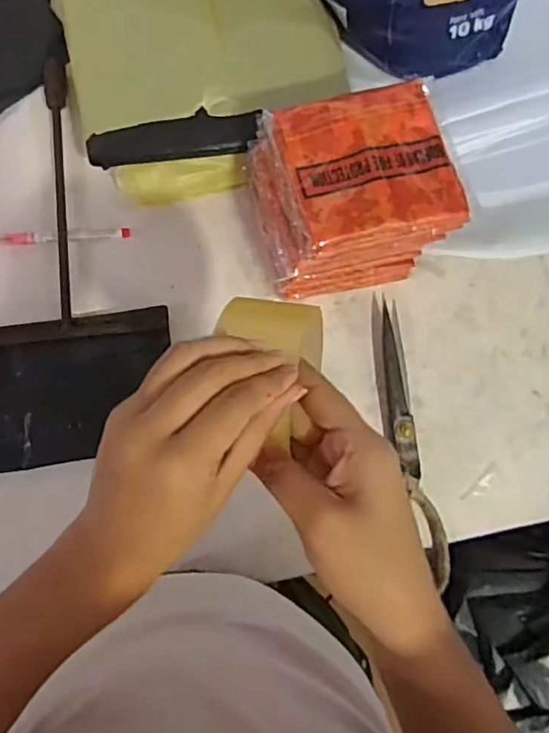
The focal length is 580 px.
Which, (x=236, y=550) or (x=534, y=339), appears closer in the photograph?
(x=236, y=550)

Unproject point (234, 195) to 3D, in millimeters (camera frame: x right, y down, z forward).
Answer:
(-45, -178, 573)

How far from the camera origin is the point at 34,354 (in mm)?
497

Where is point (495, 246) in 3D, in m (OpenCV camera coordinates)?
(0.210, -0.127, 0.622)

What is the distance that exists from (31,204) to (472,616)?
0.838 meters

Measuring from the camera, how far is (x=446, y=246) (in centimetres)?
61.4

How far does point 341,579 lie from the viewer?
28.1cm

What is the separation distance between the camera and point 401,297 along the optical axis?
58.5cm

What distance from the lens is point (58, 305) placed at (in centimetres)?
51.0

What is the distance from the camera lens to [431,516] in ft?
1.822

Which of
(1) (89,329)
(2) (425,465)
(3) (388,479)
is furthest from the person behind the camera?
(2) (425,465)

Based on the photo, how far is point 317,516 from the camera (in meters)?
0.280

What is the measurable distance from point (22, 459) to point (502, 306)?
1.567ft

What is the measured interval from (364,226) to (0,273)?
0.335 metres

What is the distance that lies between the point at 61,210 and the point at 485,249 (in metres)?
0.422

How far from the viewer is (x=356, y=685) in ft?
1.272

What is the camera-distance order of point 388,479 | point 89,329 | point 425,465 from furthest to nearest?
point 425,465
point 89,329
point 388,479

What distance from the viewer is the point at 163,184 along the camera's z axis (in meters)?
0.532

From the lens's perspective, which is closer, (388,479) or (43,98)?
(388,479)

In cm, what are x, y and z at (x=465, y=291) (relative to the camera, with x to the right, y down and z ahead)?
(17.7, -8.2, 61.0)

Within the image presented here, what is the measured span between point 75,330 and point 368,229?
10.50 inches

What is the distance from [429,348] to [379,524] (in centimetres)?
33.5
